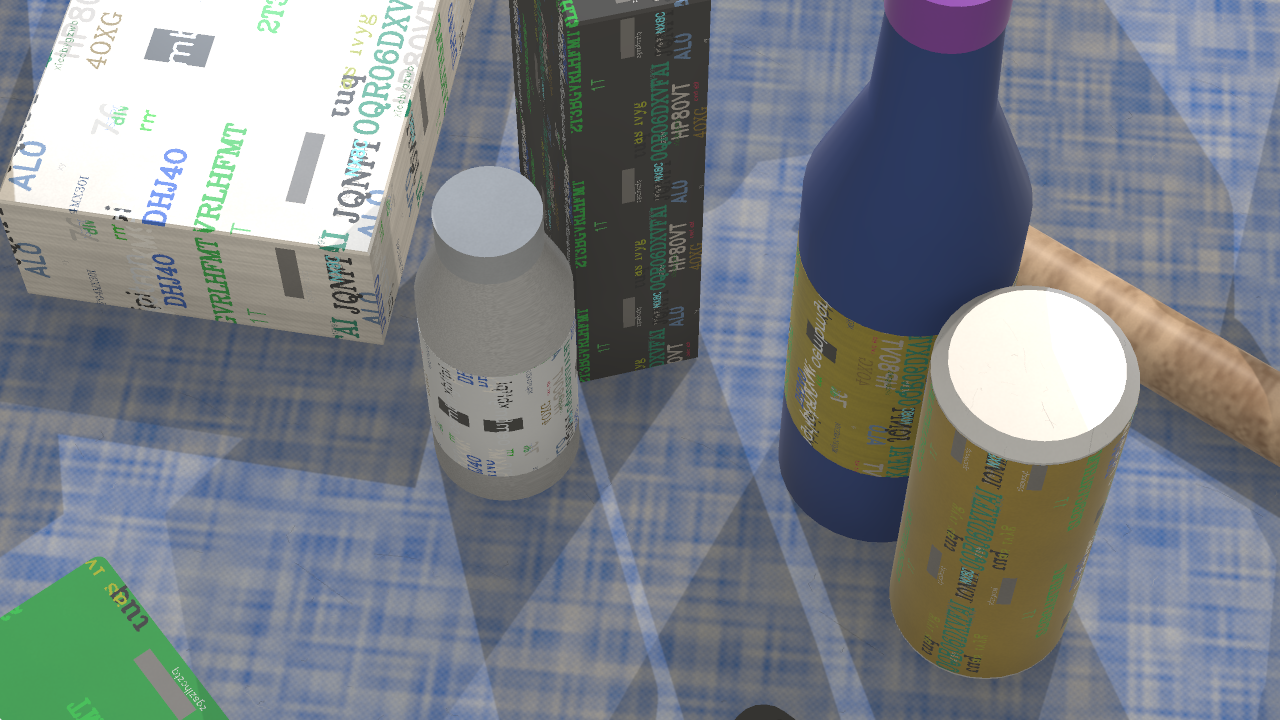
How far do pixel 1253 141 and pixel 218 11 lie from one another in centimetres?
34.1

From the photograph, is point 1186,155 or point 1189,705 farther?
point 1186,155

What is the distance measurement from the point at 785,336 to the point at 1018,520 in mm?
165

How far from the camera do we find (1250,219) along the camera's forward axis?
0.83m

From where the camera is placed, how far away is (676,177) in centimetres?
72.1

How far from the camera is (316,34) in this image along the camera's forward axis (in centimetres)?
81.0

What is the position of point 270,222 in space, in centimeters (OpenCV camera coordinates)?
(-11.1, -4.1, 77.1)

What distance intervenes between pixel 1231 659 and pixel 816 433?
5.52 inches

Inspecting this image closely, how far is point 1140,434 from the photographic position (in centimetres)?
79.2

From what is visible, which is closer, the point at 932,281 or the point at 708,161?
the point at 932,281

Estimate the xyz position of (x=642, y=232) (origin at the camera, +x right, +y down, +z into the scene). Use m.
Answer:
(0.001, -0.037, 0.740)

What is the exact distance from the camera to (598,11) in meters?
0.66

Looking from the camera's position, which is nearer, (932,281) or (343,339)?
(932,281)

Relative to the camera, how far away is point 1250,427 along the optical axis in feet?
2.53

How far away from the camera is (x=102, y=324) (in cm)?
81.3

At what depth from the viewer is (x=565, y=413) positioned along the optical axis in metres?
0.76

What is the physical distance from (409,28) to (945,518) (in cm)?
25.0

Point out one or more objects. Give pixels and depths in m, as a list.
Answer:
- bottle (498, 338): 0.705 m
